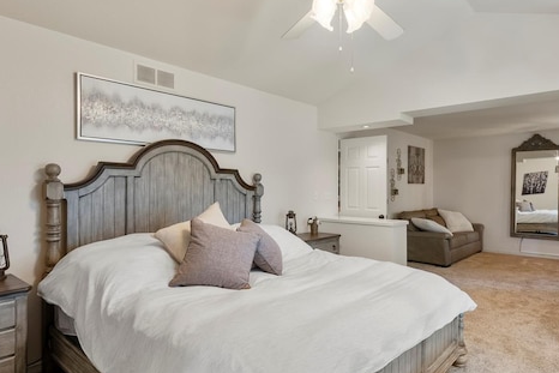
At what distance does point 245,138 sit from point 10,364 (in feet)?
8.33

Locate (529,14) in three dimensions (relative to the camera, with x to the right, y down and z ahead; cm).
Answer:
(218, -149, 287)

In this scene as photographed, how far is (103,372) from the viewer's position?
1561 millimetres

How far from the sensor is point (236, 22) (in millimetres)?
2849

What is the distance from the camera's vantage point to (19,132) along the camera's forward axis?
7.91ft

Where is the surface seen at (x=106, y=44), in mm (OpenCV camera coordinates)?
(-1300, -1068, 2770)

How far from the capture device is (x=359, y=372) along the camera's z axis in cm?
127

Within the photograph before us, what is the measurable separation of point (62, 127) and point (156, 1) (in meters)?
1.10

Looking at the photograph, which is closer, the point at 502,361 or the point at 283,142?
the point at 502,361

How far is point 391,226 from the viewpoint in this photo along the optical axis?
3.91m

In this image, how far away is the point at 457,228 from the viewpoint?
610 centimetres

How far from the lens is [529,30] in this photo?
2.88 meters

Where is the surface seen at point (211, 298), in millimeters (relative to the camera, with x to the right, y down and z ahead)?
(-327, 552, 1698)

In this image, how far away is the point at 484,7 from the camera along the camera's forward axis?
299cm

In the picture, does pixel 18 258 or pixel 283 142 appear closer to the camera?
pixel 18 258

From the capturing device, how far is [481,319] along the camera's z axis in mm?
3005

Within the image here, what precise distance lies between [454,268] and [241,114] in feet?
13.0

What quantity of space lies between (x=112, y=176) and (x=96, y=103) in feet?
1.83

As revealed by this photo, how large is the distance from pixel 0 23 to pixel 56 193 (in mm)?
1118

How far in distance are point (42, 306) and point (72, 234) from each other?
20.3 inches

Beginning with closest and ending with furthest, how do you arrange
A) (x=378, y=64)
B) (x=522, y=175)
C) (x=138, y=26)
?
(x=138, y=26) → (x=378, y=64) → (x=522, y=175)

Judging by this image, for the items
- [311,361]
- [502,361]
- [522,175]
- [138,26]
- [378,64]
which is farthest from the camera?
[522,175]

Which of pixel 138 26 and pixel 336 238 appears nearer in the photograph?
pixel 138 26
